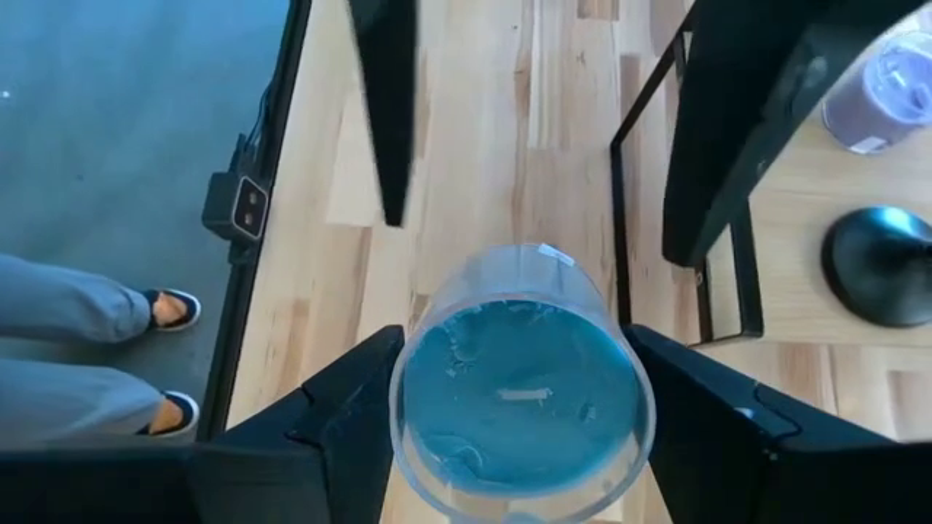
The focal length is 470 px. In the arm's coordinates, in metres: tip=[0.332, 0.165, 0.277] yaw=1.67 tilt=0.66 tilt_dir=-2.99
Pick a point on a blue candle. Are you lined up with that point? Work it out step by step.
Blue candle: pixel (520, 386)
Where the gripper would land if it went straight down: (520, 341)
Offset right in the picture ≈ -0.001 m
Offset up in the picture ≈ -0.011 m
Picture right, in the arm's axes = (cos(yaw), sin(yaw)) = (cos(1.67), sin(1.67)) = (-0.099, 0.995)
Picture up, in the arm's axes = (-sin(yaw), cos(yaw)) = (-0.995, -0.099)
Move = offset right · picture right + offset up · picture up = -0.001 · (-0.099, 0.995) + (-0.011) · (-0.995, -0.099) = (0.011, 0.000) m
New position = tip + move = (0.332, 0.165) + (0.011, 0.000) = (0.343, 0.165) m
Distance to move = √(0.011² + 0.000²) = 0.011 m
Lined up (within 0.02 m)? 0.011 < 0.02, so yes
